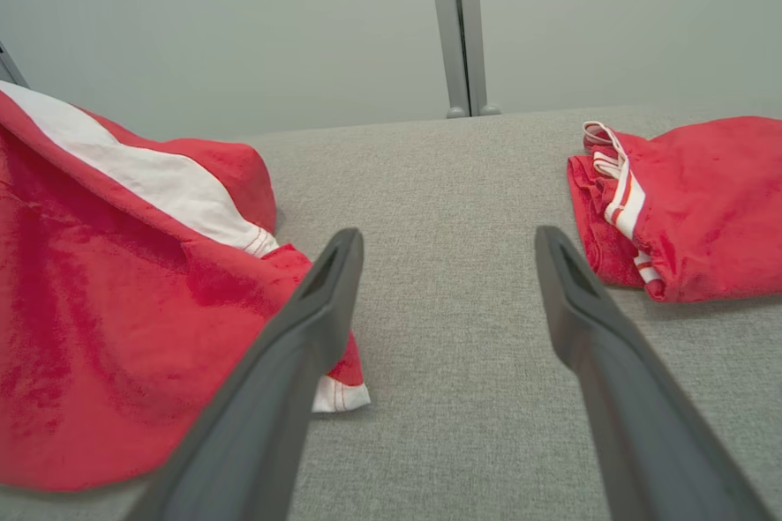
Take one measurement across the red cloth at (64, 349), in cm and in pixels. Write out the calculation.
Physical size: about 22.0 cm
Edge pixels: (28, 487), (123, 129)
Size in pixels = sqrt((123 - 28)^2 + (487 - 129)^2) = 370 px
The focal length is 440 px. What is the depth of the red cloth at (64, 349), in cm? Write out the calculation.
Depth = focal length * physical size / size in pixels = 440 * 22.0 / 370 = 26.2 cm
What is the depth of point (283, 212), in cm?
36.6
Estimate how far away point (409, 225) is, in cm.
32.6
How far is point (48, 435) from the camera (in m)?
0.21
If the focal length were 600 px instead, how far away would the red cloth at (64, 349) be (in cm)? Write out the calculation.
Depth = focal length * physical size / size in pixels = 600 * 22.0 / 370 = 35.7 cm
